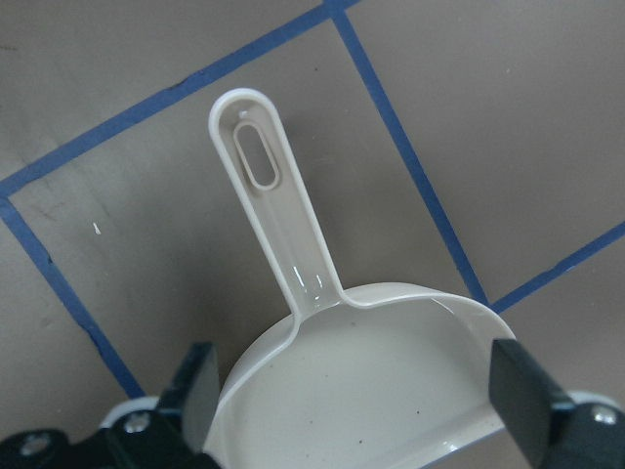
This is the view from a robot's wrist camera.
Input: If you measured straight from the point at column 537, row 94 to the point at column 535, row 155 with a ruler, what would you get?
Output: 4.2 centimetres.
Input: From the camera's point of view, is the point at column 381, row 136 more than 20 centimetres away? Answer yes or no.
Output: Yes.
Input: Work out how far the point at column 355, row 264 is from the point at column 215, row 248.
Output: 9.5 centimetres.
